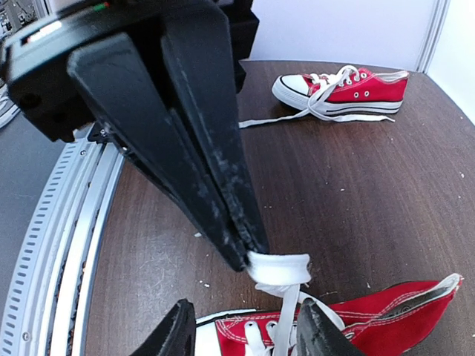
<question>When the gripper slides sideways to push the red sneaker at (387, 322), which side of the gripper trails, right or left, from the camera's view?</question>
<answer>left</answer>
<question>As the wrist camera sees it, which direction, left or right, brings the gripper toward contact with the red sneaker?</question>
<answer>right</answer>
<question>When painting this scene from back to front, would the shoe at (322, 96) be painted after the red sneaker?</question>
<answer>no</answer>
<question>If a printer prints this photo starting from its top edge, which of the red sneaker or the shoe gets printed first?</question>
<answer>the shoe</answer>
